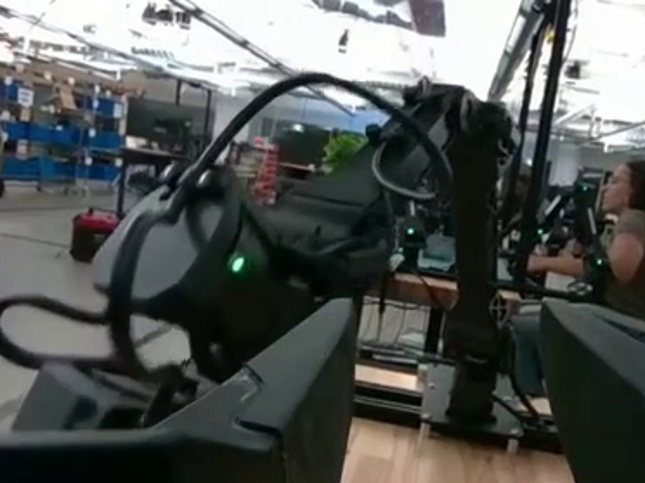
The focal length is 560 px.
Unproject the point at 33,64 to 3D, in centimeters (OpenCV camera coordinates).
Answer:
(-257.4, -160.7, 548.7)

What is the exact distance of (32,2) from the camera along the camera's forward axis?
5.320 m

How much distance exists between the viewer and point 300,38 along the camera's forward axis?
5471 millimetres

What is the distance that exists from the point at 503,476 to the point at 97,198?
578.4 centimetres

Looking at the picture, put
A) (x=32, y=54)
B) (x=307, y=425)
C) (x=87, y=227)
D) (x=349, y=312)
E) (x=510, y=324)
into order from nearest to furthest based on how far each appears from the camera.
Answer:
(x=307, y=425), (x=349, y=312), (x=510, y=324), (x=87, y=227), (x=32, y=54)

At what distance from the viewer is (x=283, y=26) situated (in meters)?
5.491

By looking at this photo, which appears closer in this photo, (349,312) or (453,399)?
(349,312)

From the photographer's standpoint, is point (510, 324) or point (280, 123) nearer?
point (510, 324)

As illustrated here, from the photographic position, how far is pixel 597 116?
4.761m

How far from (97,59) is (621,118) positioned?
489.0cm

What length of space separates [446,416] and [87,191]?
224.64 inches

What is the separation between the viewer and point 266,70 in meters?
5.584

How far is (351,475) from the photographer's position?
576mm

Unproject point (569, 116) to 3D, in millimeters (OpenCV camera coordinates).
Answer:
(2264, -1147, 4842)

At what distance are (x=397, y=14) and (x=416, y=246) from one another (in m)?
3.938

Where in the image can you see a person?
[642, 253]

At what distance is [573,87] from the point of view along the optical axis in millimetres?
4788

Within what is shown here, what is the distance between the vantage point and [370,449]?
63.0cm
